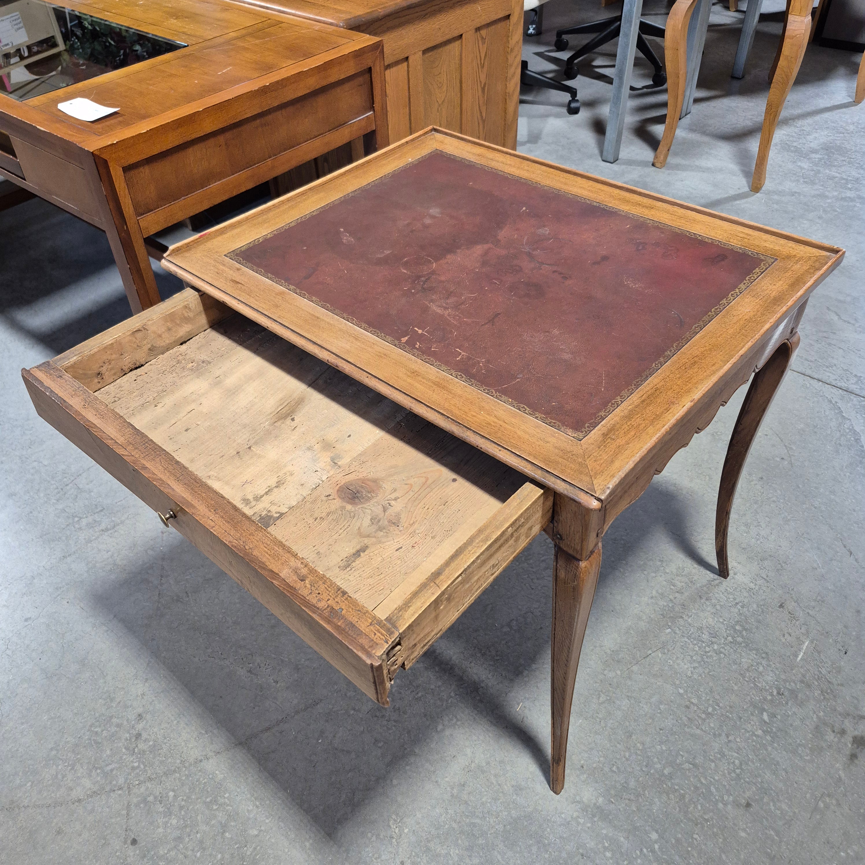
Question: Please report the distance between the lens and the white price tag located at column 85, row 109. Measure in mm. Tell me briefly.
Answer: The white price tag located at column 85, row 109 lies at roughly 1890mm from the camera.

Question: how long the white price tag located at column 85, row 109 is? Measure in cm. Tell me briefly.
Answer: Taking its longest dimension, the white price tag located at column 85, row 109 measures about 10.0cm.

